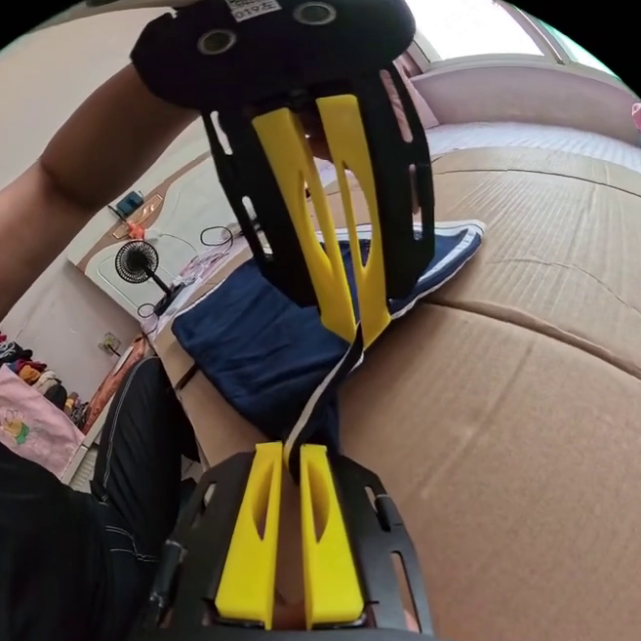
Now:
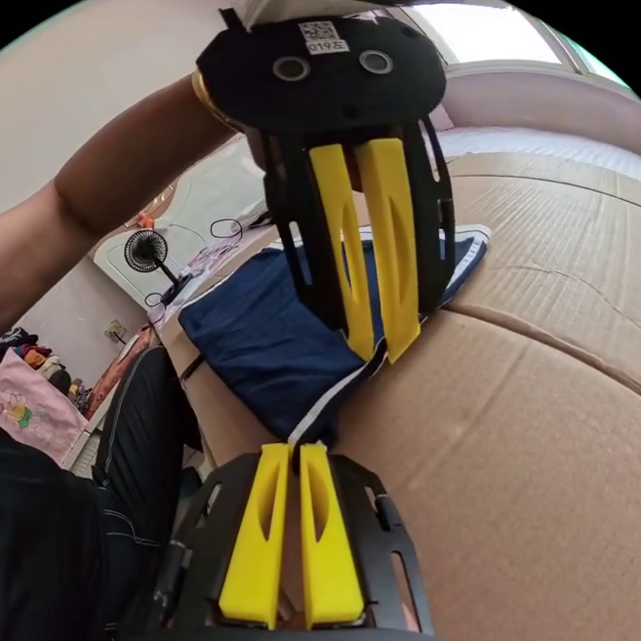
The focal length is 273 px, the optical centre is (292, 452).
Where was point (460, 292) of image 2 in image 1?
[457, 284]
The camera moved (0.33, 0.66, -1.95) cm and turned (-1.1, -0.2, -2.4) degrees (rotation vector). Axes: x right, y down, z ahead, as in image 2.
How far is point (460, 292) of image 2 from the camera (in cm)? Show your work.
Same point in image 1: (457, 284)
Lens distortion: too large to triangulate
Depth by eye ≈ 35.7 cm
